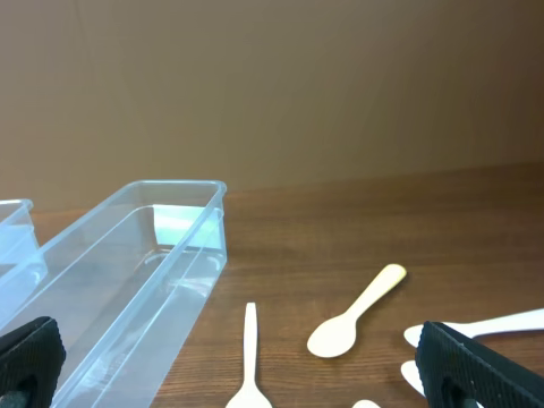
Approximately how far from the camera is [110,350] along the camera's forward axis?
0.714 ft

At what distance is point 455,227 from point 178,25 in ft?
1.49

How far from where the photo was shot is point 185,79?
53.3cm

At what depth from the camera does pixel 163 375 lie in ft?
0.97

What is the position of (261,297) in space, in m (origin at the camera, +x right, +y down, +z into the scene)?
(-0.012, 0.096, 0.380)

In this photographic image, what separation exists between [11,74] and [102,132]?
0.15 metres

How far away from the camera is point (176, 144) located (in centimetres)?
57.8

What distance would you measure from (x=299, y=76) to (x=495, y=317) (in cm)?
38.9

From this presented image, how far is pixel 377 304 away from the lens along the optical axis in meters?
0.36

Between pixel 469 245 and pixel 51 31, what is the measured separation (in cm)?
60.8

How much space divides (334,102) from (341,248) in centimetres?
24.2

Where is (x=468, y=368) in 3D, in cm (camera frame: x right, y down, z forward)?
(4.0, 3.4, 7.8)

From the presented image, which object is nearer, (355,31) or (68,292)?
(68,292)

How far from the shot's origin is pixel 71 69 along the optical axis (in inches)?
20.04

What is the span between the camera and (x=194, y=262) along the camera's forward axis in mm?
341

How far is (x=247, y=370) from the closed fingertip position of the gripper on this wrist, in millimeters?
224

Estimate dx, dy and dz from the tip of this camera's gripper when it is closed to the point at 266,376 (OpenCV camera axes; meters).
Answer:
(0.004, 0.104, 0.199)

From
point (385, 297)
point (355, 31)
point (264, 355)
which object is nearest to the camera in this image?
point (264, 355)

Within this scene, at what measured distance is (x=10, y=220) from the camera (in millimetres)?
377

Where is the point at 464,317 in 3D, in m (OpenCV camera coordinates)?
(0.170, 0.102, 0.342)

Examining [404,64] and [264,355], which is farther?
[404,64]

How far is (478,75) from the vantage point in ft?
1.89

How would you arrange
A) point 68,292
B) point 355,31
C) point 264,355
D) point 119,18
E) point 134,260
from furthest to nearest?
point 355,31
point 119,18
point 134,260
point 68,292
point 264,355

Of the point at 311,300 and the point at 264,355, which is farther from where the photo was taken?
the point at 311,300

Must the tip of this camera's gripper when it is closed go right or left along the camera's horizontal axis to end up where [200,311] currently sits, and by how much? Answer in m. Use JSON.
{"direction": "left", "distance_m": 0.064}

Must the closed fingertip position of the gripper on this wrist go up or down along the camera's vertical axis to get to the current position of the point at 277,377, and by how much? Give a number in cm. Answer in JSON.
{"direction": "down", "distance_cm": 10.4}

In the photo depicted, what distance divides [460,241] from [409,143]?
219mm
